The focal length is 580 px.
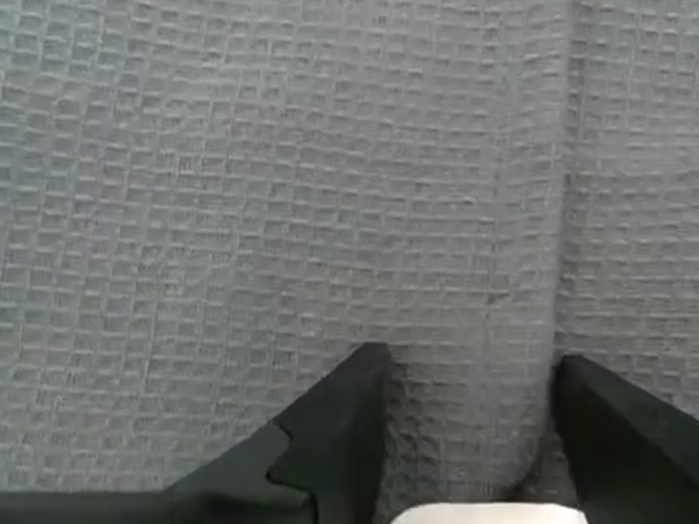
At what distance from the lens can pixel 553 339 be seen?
10.4 cm

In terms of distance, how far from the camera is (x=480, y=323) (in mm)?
105

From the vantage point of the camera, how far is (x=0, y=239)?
11.9cm

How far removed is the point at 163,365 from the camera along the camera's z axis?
0.371ft

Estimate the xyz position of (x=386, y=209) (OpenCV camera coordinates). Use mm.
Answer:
(8, -10, 111)

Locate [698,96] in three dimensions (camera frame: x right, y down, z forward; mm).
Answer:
(70, -33, 107)

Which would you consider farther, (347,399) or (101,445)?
(101,445)

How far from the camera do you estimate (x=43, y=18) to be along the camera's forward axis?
0.122 metres

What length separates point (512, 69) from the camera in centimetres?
11.1

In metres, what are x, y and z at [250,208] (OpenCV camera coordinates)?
(-0.019, -0.010, 0.114)

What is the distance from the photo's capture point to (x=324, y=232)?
11.2cm

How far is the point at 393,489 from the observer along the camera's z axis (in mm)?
105

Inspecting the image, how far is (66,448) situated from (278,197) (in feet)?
0.202

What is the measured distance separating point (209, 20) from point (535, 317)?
87 mm

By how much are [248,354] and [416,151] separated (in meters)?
0.051

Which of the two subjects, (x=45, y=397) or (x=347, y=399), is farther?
(x=45, y=397)

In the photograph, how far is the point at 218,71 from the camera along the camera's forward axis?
0.387 feet

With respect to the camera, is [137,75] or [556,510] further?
[137,75]

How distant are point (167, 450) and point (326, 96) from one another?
0.074 metres

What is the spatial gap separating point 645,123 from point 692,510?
0.254ft

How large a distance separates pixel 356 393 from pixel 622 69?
0.274ft
